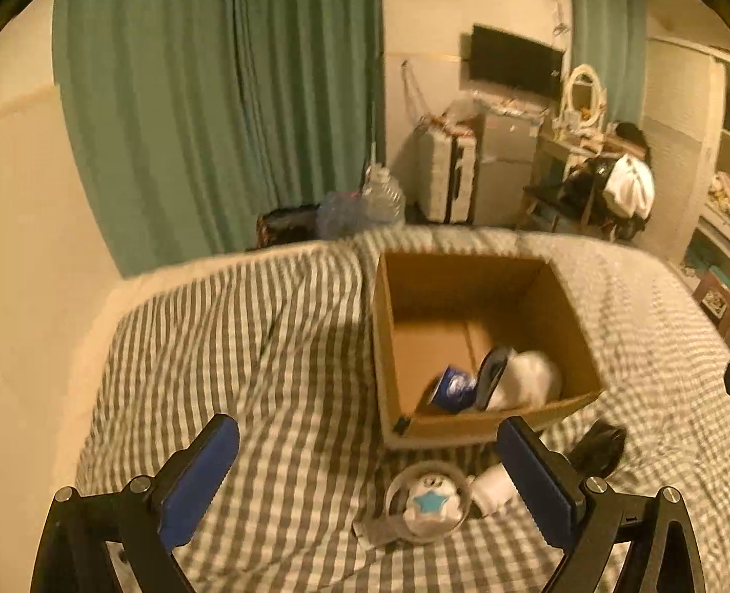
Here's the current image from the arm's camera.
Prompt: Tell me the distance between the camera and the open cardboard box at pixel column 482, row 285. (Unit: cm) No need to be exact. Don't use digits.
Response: Thirty-eight centimetres.

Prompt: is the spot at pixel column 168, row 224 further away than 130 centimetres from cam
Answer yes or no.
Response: No.

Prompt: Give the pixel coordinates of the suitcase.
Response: column 446, row 178

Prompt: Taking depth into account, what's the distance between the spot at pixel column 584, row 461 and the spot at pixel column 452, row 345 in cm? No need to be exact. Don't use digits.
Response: Twenty-two centimetres.

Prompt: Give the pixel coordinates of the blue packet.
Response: column 457, row 388

